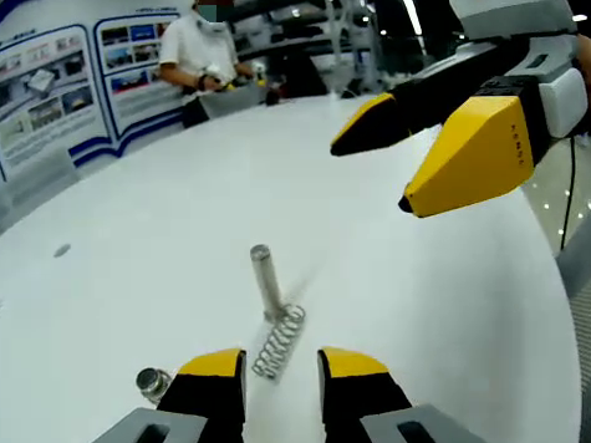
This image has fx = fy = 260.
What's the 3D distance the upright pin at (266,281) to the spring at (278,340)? Around 0.040 metres.
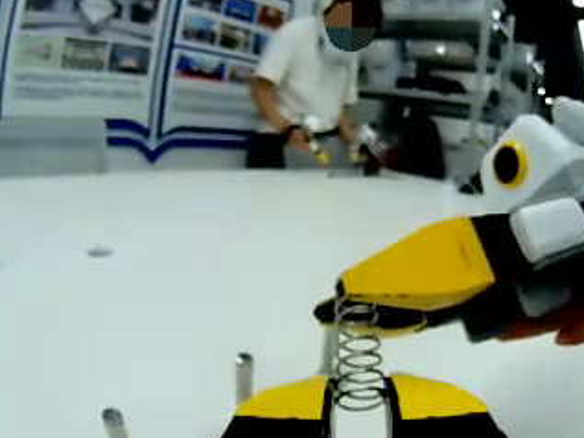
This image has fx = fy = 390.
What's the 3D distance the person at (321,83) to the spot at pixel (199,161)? Around 1.257 metres.
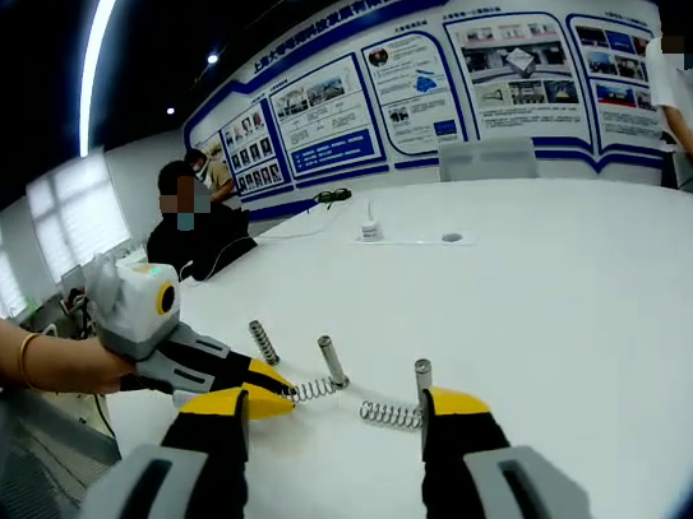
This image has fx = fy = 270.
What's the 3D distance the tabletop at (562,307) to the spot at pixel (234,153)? Around 3.951 metres.
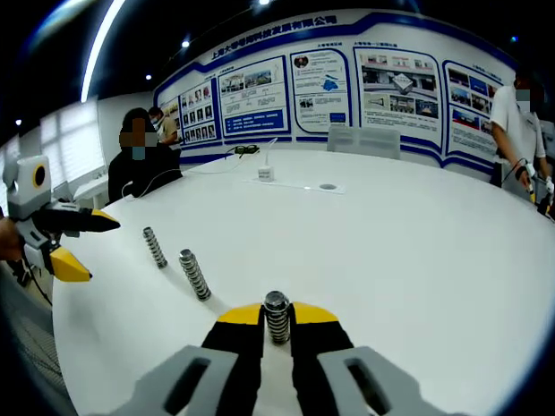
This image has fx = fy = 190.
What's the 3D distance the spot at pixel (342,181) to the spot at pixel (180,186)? Around 0.508 metres.
